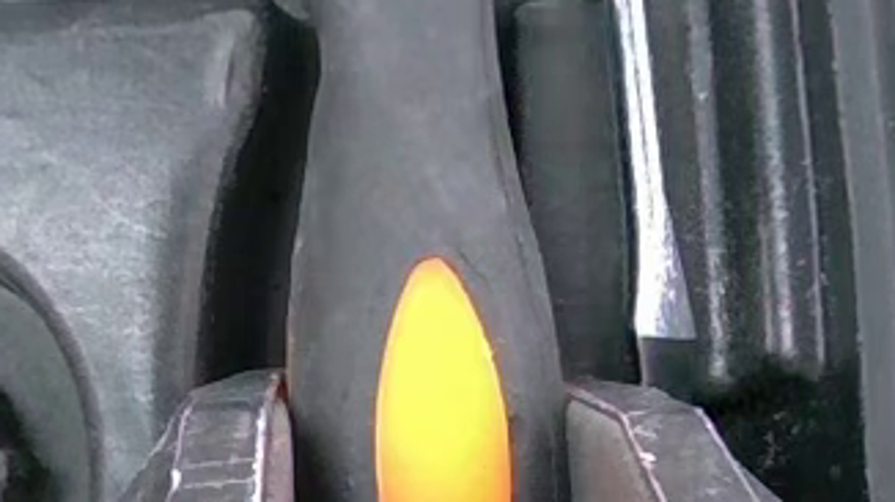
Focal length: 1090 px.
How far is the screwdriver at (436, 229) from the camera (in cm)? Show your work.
Real size ≈ 1.9 cm
Opposite edges: (298, 238), (528, 224)
Size in pixels = √((528 - 298)² + (238 - 224)²) = 230 px
Distance = focal length · real size / size in pixels = 1090 · 1.9 / 230 = 9.0 cm
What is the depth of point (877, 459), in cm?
10.0
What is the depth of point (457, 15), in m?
0.09
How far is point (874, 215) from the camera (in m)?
0.10
